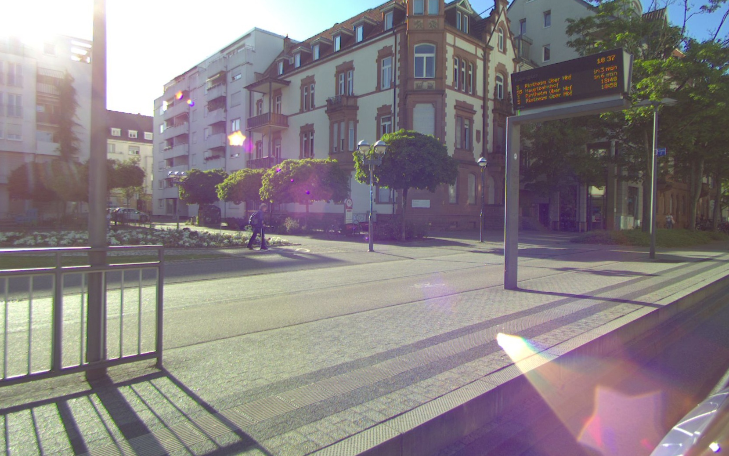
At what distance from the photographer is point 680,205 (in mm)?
48150

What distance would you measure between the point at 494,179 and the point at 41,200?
44.6 metres

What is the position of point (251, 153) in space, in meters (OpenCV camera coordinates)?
(-12.18, -7.68, 46.04)

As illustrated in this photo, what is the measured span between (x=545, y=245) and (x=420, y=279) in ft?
39.6

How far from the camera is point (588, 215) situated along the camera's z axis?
120ft

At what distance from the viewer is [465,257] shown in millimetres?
13708

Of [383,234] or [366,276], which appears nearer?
[366,276]

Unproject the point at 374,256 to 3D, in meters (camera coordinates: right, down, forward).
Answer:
(0.32, 0.86, 13.96)

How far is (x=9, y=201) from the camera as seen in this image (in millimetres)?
41455

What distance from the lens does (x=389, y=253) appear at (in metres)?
14.9

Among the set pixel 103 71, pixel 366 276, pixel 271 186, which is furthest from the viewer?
pixel 271 186

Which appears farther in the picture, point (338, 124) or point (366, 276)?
point (338, 124)

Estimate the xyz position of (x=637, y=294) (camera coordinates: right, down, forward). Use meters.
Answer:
(4.00, 0.93, 6.70)

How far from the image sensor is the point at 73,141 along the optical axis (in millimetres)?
43158

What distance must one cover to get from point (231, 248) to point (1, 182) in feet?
131

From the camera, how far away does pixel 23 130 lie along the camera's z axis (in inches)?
1560

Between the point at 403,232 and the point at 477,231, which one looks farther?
the point at 477,231

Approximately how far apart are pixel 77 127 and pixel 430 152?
4126cm

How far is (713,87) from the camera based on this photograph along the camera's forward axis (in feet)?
54.5

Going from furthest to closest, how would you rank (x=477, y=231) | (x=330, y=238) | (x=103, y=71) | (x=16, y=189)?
(x=16, y=189), (x=477, y=231), (x=330, y=238), (x=103, y=71)

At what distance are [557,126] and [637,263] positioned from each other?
21.8 m

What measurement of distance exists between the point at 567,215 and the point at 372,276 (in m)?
33.4

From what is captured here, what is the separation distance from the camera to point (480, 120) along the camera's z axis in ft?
107
